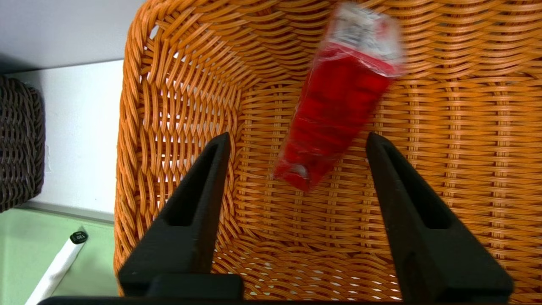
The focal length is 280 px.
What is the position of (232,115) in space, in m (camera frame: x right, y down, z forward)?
(-0.032, -0.030, 0.214)

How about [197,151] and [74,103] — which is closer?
[197,151]

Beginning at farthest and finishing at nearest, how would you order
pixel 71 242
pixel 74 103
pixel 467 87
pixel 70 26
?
pixel 74 103
pixel 71 242
pixel 70 26
pixel 467 87

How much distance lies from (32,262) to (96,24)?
11.70 inches

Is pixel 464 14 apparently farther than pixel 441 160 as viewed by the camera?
No

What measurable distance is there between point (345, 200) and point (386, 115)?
0.06 meters

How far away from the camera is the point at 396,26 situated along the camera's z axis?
13.7 cm

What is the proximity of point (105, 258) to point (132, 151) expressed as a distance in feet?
0.63

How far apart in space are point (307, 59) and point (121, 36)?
161mm

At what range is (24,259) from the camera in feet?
1.09

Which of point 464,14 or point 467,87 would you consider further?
point 467,87

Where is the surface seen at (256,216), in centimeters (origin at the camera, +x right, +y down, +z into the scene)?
(-1.3, 4.8, 21.0)

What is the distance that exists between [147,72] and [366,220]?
0.17 m

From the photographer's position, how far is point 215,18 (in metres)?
0.16

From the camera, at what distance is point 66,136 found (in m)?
0.31

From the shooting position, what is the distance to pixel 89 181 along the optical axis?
0.30m

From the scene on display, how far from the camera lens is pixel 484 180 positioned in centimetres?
16.0

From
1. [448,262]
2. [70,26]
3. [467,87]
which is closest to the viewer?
[448,262]

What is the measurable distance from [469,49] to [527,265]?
0.410 feet

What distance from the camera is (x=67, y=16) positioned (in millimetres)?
201

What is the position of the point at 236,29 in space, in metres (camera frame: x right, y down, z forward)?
(-0.022, -0.074, 0.162)

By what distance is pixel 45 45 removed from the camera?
25.9cm

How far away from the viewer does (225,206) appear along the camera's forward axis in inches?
8.31
